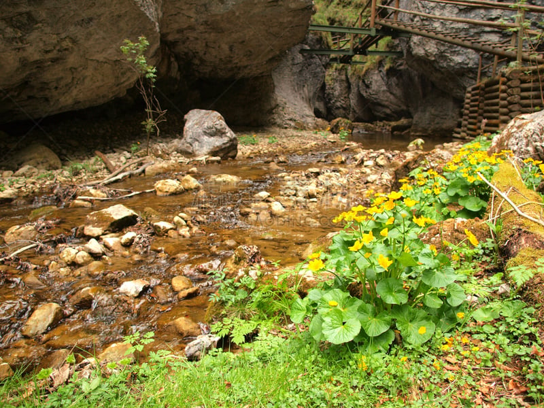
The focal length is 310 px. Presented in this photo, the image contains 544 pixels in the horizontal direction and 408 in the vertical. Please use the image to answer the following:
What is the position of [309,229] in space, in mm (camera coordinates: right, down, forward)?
(460, 317, 3906)

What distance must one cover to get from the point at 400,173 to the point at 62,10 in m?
6.58

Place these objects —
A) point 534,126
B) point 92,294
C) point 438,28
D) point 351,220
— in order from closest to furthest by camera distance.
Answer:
point 351,220, point 92,294, point 534,126, point 438,28

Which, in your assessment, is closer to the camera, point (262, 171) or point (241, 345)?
point (241, 345)

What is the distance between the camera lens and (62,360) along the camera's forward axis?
1.90m

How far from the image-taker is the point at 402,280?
5.11 feet

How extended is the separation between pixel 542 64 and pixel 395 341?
29.3ft

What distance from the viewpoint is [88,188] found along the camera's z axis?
546 centimetres

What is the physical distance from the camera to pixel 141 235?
11.9 ft

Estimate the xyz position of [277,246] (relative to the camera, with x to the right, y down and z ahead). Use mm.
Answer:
(55, 461, 3414)

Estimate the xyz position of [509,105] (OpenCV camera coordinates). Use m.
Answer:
(6.00, -2.50, 7.93)

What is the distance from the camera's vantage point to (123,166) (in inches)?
274

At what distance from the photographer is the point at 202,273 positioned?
9.70 ft

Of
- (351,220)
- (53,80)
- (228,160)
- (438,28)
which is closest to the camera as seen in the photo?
(351,220)

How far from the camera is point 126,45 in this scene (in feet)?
23.1

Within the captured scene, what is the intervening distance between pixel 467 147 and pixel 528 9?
3.55 m

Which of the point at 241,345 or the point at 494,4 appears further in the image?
the point at 494,4

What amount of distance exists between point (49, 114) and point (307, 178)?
21.1 ft

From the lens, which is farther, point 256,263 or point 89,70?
point 89,70

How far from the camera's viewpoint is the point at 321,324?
154 cm

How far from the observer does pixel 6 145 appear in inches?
283

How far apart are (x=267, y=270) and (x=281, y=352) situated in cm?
109

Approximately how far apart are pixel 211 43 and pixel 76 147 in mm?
5855
